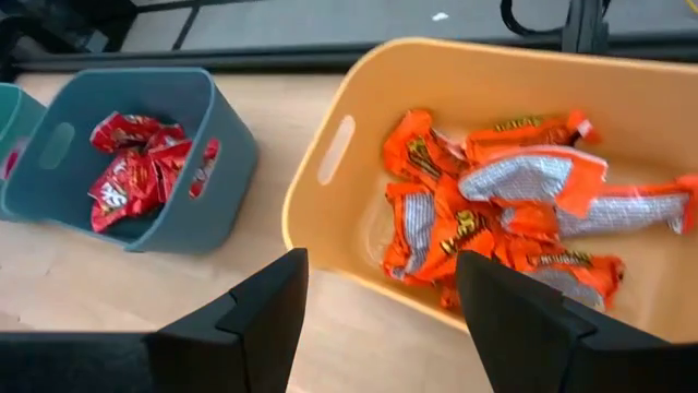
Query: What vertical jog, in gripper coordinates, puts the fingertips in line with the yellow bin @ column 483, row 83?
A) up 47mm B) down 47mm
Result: A) up 47mm
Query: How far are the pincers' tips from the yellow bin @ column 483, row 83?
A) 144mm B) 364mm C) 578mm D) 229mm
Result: A) 144mm
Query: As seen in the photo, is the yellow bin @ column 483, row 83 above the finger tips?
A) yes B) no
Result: A) yes
